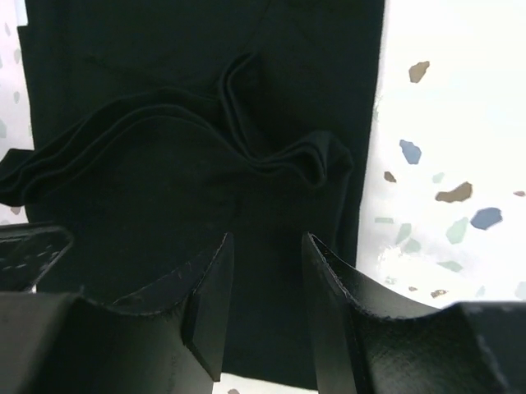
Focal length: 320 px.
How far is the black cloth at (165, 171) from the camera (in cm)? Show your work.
Actual size: about 22.0 cm
Edge pixels: (8, 153), (361, 195)
Apparent size = sqrt((361 - 8)^2 + (195 - 153)^2) = 355 px
Distance = focal length * actual size / apparent size = 320 * 22.0 / 355 = 19.8 cm
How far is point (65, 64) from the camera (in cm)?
20.8
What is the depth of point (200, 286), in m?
0.084
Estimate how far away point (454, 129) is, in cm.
17.3
